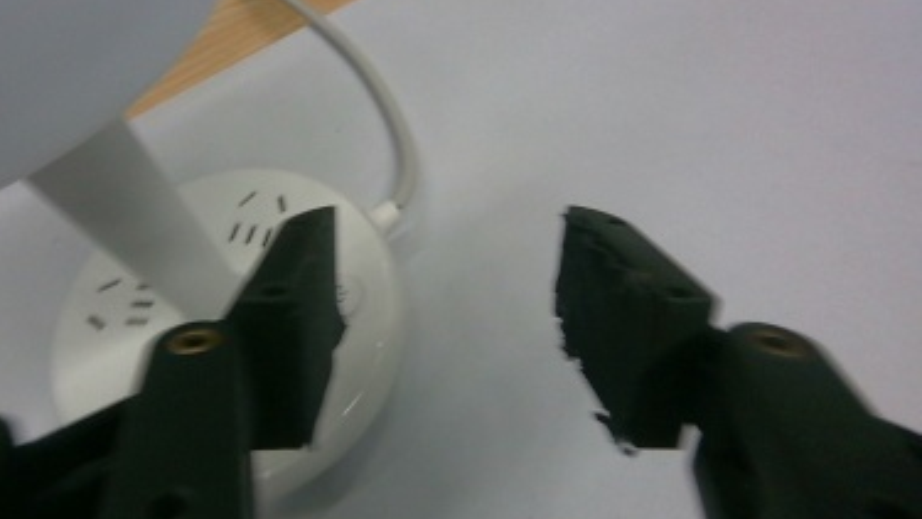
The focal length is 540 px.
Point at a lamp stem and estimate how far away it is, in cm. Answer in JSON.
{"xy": [106, 185], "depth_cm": 11.0}
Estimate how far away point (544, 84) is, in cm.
25.5
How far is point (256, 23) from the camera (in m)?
0.300
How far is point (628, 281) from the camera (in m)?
0.080
